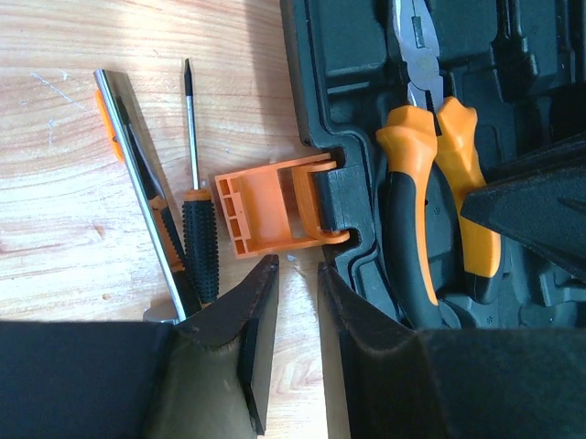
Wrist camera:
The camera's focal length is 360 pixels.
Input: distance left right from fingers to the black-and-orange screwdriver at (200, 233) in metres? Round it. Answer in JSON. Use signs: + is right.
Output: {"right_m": -0.04}
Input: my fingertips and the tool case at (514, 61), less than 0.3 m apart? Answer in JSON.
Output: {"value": true}
